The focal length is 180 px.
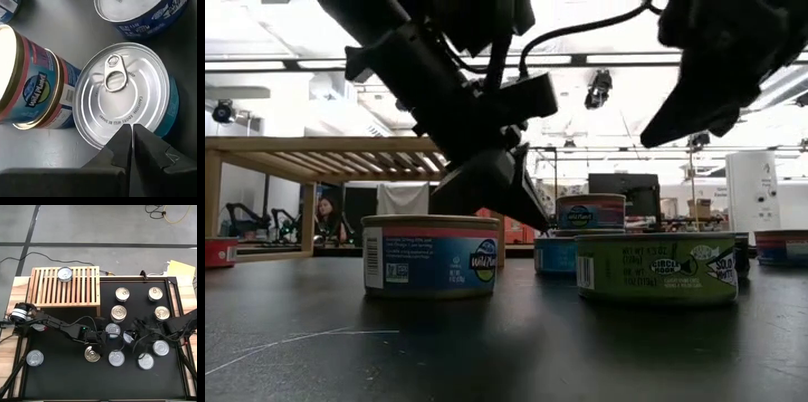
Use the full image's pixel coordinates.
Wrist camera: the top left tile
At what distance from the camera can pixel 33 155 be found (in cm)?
23.2

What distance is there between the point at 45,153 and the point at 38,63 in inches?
4.58

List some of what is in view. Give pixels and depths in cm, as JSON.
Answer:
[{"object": "teal label", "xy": [171, 108], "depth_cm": 11.6}]

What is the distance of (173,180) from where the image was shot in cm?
4.7

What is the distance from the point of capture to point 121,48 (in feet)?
0.46

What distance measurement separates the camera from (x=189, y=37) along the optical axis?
0.14 meters

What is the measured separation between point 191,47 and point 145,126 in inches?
3.15

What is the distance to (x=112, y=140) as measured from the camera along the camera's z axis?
3.11 inches

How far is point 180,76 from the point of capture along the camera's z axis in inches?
5.51

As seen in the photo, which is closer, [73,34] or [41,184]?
[41,184]

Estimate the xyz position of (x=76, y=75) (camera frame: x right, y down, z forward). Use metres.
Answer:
(-0.022, -0.025, 0.191)

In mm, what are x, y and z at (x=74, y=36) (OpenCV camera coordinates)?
(-30, -81, 235)

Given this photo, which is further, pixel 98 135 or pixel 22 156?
pixel 22 156

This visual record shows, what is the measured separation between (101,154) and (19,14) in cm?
36.7

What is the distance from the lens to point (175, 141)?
131mm

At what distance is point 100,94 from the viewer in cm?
14.4

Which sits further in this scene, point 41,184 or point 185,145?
point 185,145
